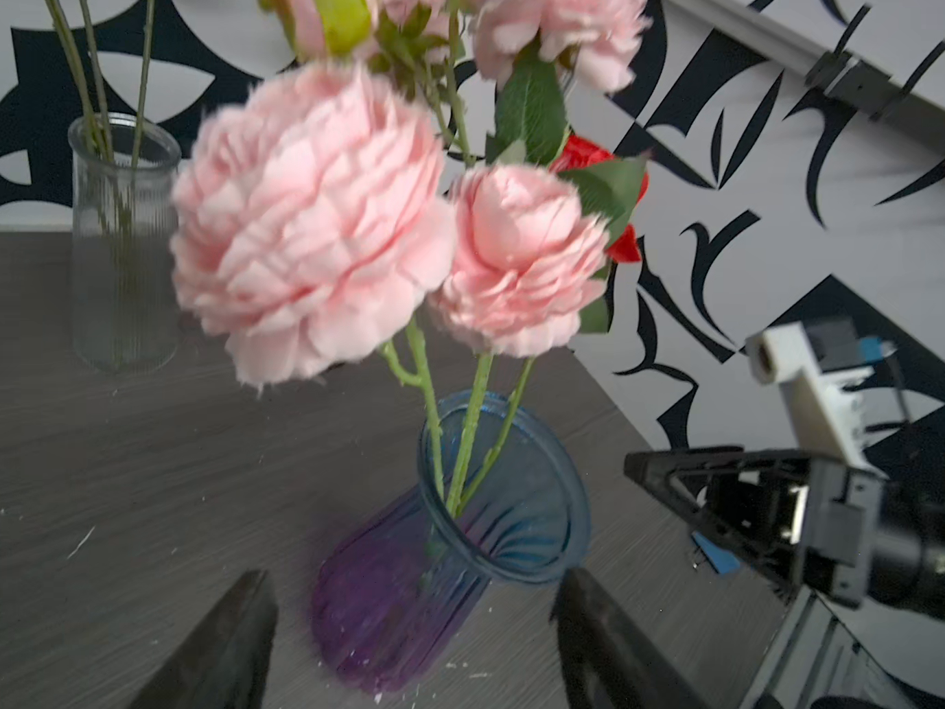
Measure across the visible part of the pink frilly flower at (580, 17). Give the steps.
True size ≈ 6.7 cm
Endpoints: (476, 17), (644, 17)
Size in pixels = 644 - 476 = 168 px
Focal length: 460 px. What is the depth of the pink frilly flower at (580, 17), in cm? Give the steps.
Depth = focal length · true size / size in pixels = 460 · 6.7 / 168 = 18.3 cm
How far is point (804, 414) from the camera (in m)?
0.280
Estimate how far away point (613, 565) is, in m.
0.513
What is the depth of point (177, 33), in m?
0.478
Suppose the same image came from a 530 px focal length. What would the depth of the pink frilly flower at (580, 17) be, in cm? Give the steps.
Depth = focal length · true size / size in pixels = 530 · 6.7 / 168 = 21.1 cm
